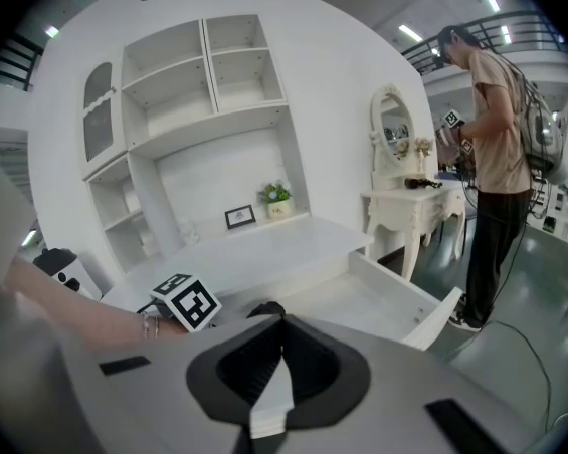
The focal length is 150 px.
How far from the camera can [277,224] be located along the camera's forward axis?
0.69 metres

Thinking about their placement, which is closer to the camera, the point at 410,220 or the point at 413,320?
the point at 413,320

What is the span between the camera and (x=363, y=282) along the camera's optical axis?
0.38 metres

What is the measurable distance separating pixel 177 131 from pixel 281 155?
0.53 m

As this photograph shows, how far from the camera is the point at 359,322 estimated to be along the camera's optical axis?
27.8cm

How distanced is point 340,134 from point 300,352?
3.746 feet

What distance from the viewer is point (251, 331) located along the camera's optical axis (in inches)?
2.92

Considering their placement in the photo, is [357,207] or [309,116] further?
[357,207]

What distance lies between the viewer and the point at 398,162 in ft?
3.35

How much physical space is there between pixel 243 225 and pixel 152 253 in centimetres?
60.1

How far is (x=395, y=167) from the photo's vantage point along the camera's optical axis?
1.03 metres

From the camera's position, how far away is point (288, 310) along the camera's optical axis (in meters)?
0.36

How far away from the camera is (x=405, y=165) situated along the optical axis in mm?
1059

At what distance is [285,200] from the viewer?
2.397 ft

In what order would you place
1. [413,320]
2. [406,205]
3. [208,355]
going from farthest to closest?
[406,205] > [413,320] > [208,355]

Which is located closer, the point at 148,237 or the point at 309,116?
the point at 148,237

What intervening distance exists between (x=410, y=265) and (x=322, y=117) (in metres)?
1.10

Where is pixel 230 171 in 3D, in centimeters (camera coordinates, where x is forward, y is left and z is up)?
(77.8, 28.7, 30.5)

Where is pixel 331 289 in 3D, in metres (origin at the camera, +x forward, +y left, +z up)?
(0.400, -0.136, -0.179)

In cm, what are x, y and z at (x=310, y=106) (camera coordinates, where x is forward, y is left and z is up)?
(80.4, -15.7, 74.4)

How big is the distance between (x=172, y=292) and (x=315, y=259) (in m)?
0.29

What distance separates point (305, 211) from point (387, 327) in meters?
0.59

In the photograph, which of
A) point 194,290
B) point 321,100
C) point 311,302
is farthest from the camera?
point 321,100
